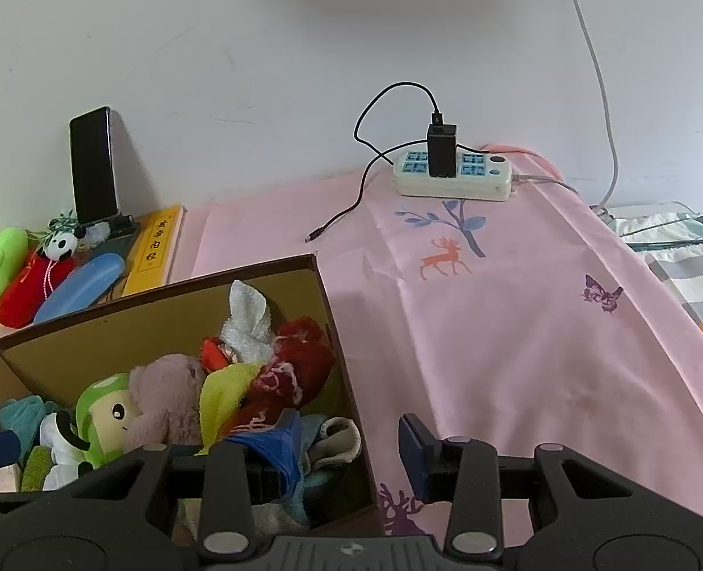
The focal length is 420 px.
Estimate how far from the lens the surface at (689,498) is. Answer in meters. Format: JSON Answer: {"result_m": 0.218}
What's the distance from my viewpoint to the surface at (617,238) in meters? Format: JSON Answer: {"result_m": 0.466}
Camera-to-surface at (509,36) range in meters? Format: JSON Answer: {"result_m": 0.542}
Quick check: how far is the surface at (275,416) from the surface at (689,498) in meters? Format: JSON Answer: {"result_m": 0.318}
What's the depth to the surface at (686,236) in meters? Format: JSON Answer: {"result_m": 0.632}
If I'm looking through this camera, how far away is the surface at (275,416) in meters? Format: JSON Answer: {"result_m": 0.226}
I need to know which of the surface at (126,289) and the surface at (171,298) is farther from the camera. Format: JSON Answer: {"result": "surface at (126,289)"}
